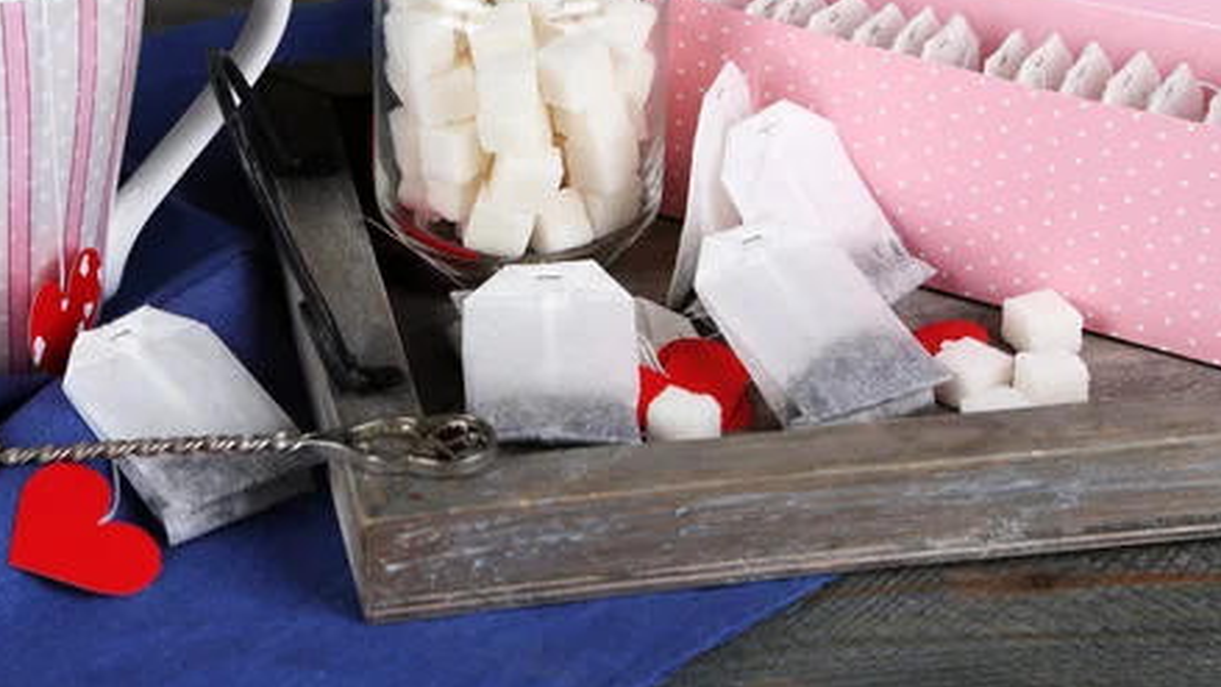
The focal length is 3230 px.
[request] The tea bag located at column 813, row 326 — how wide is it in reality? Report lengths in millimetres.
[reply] About 41 mm.
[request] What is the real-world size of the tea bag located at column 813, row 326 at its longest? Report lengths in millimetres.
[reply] About 71 mm.
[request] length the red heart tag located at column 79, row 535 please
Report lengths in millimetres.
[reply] About 39 mm.
